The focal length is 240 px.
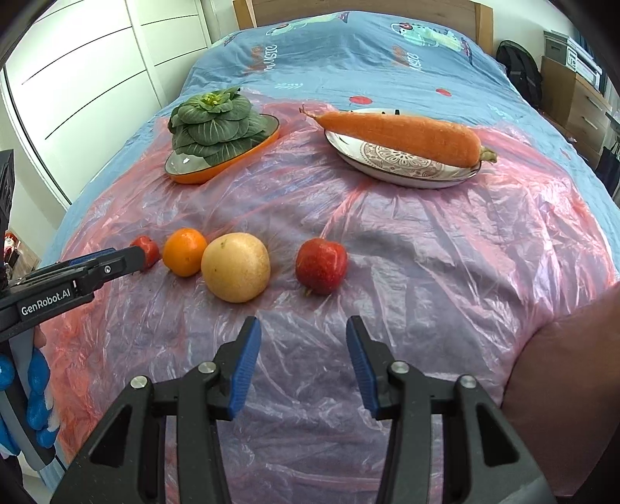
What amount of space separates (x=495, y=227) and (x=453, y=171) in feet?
0.260

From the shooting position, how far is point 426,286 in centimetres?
13.5

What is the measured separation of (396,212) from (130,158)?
21.16 inches

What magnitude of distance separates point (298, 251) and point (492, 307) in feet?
0.457

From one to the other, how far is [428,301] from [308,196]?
0.434 feet

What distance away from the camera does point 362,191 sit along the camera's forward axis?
7.89 inches

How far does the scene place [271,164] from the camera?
23.3cm

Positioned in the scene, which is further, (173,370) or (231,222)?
(231,222)

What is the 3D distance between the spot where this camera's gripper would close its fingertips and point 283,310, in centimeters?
2.5

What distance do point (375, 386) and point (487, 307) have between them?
0.110 meters

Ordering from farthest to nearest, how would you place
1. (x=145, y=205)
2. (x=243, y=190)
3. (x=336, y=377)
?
(x=145, y=205)
(x=243, y=190)
(x=336, y=377)

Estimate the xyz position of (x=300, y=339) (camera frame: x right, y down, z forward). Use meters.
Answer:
(-0.002, 0.047, 0.137)

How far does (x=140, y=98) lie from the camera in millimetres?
743

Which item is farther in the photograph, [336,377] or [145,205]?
[145,205]

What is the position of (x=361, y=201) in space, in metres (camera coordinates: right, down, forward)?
(0.049, -0.049, 0.191)

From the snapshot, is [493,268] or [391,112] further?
[391,112]

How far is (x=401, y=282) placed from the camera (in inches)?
5.59

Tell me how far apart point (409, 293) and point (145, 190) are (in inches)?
13.12

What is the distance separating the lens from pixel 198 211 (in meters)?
0.217

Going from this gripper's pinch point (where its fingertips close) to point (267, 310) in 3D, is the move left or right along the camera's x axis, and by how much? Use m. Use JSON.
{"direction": "left", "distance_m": 0.024}

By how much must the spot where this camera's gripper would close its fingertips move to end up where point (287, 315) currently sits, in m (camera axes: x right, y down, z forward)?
(-0.011, -0.002, 0.017)

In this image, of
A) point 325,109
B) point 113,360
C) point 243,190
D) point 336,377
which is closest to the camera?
point 336,377

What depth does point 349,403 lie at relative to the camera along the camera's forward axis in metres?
0.111

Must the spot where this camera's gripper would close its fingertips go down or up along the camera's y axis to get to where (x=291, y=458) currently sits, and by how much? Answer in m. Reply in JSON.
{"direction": "down", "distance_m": 0.073}

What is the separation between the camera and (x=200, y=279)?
18.2 cm

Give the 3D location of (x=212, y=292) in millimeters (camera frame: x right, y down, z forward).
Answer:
(-65, 24, 162)

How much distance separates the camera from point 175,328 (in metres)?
0.155
